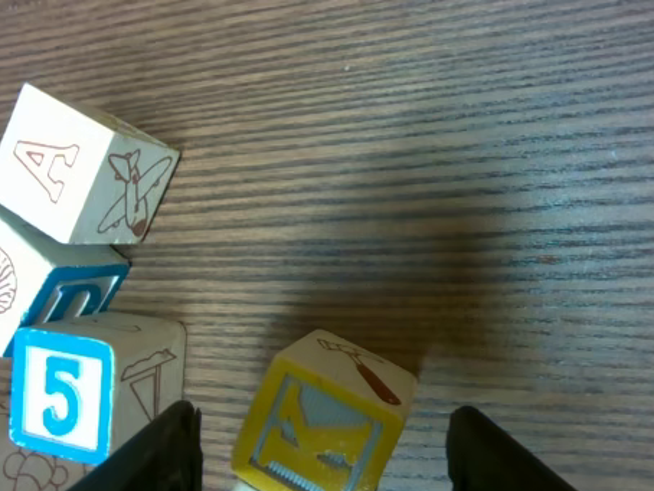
Query: Check whether the end effector's approach axis comes within 30 mm of the pale cube near (98, 362).
A. Yes
B. No
Result: B.
Query: Give the along-axis distance from the fingertip plane to the pale cube near (98, 362). I need it in mm.
Result: 17 mm
Query: how far left-right is the white cube near (15, 280) relative to the hand
A. left 80 mm
B. right 80 mm
Result: A.
Query: From the end effector's own viewpoint, up or down to point at the white cube near (15, 280)?
A. up
B. down
Result: A.
Query: Fingertips to the yellow cube near (329, 412), what's the distance? I need it in mm.
Result: 4 mm
Query: The white cube near (15, 280): still ahead of the fingertips after they advance 20 mm in the direction they face?
A. No
B. Yes
Result: B.
